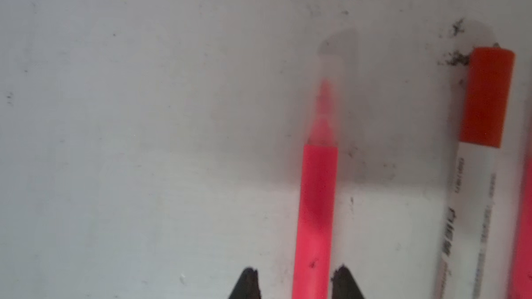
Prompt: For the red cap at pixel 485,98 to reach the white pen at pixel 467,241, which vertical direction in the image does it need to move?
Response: down

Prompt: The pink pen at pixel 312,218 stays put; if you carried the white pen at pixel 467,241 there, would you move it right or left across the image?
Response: left

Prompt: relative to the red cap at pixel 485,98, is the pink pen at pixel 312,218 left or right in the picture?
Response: left

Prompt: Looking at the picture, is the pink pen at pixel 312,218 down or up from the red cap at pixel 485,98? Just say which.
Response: down

